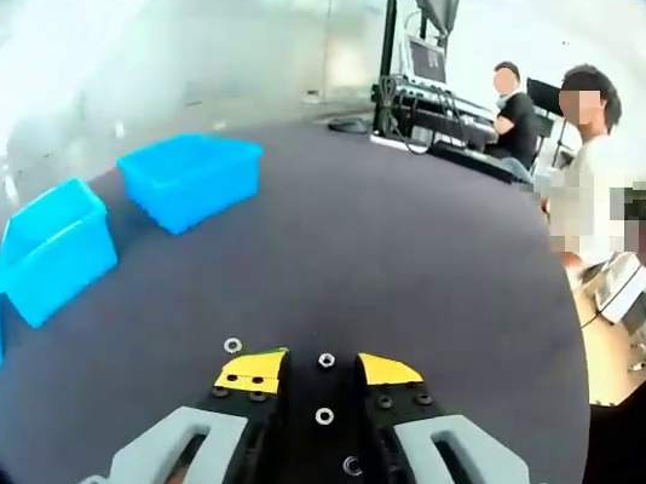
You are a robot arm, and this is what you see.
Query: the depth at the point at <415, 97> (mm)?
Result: roughly 497 mm
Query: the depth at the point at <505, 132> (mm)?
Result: roughly 1297 mm
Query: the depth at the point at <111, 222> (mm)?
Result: roughly 213 mm
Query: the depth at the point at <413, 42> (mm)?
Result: roughly 884 mm
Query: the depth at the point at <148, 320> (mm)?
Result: roughly 129 mm
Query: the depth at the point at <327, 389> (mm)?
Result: roughly 111 mm
